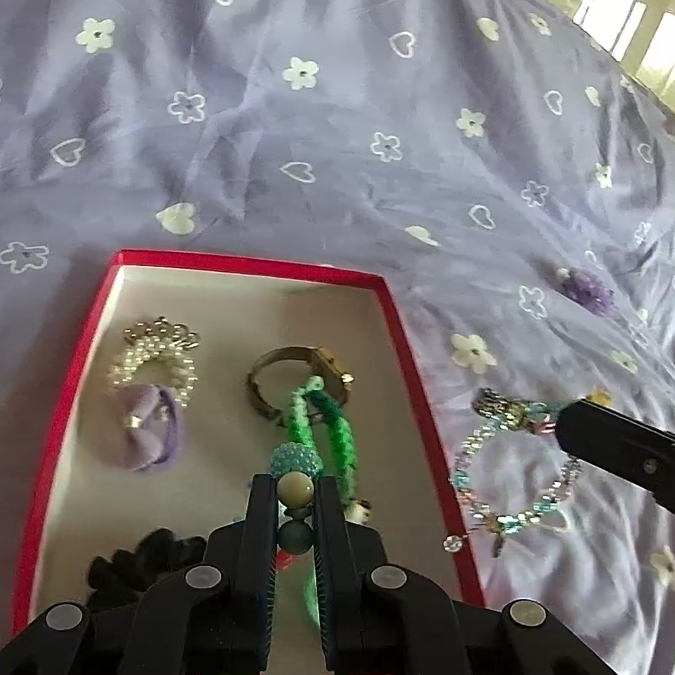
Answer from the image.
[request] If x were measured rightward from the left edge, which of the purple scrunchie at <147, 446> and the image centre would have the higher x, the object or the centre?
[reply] The centre
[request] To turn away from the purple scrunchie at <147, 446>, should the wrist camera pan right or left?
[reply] Right
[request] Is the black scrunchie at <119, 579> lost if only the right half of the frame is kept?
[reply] Yes
